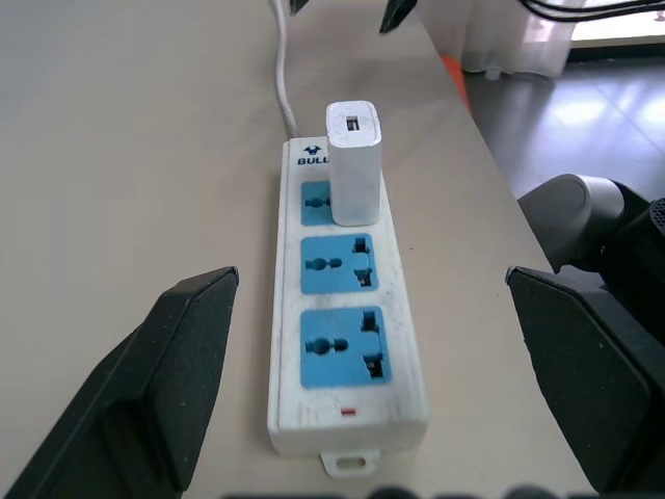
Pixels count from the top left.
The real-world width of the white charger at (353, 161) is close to 2.1 cm.
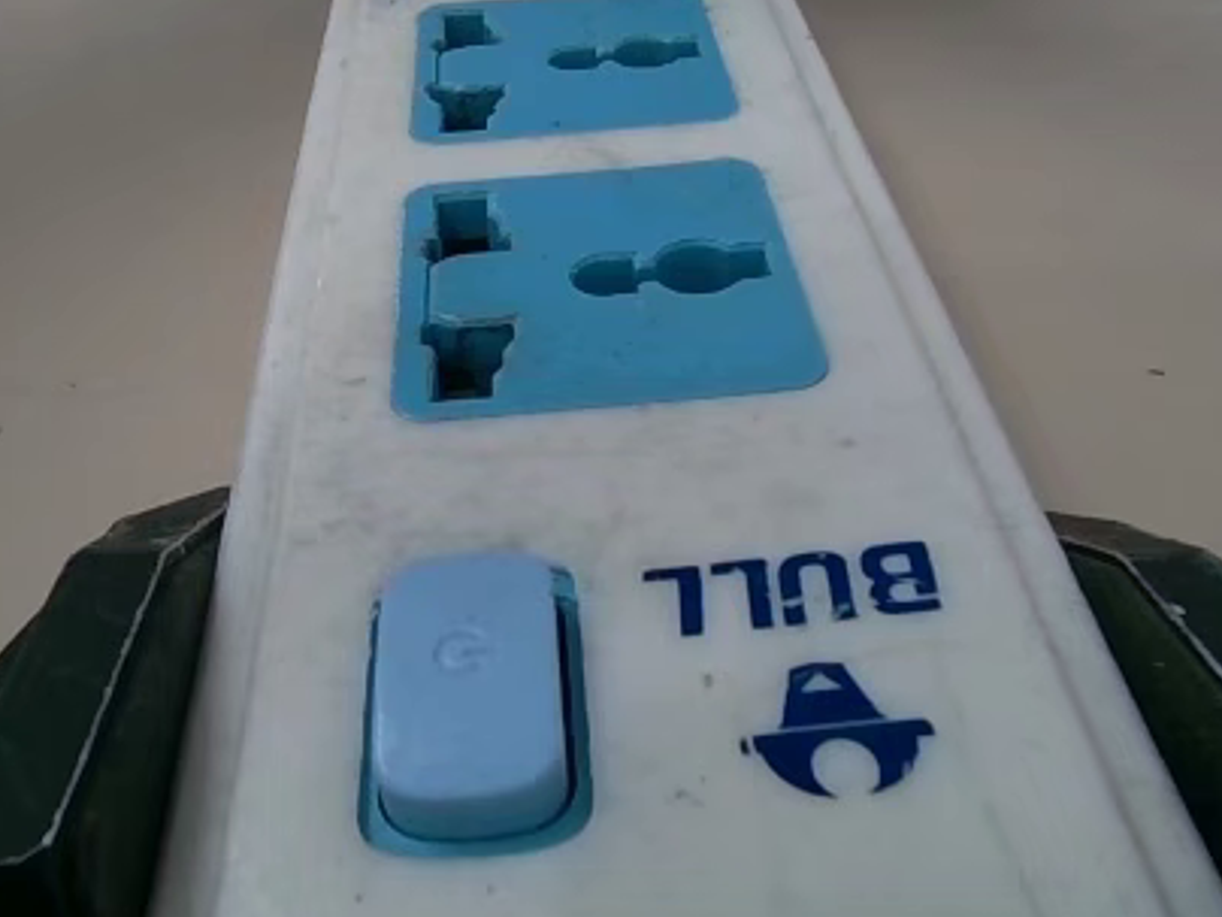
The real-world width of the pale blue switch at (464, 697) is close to 1.0 cm.
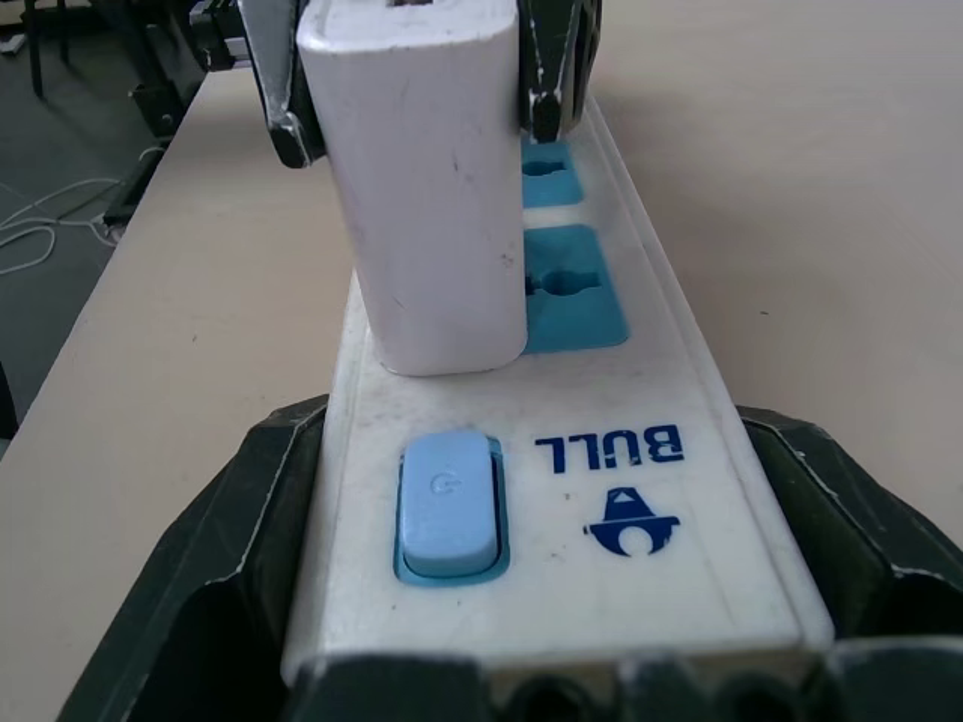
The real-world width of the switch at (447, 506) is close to 1.2 cm.
